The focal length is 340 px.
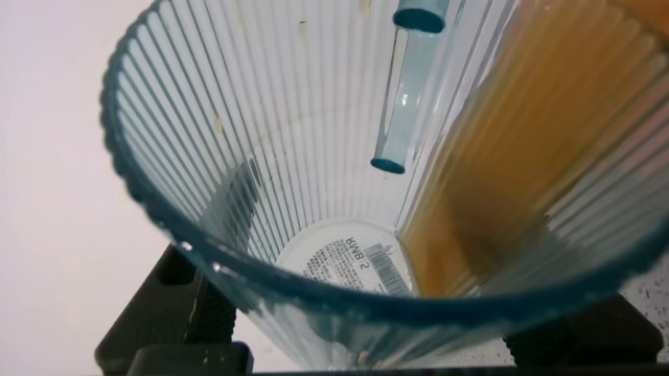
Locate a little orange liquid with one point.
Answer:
(523, 179)

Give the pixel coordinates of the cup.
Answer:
(313,157)

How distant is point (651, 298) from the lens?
177 mm
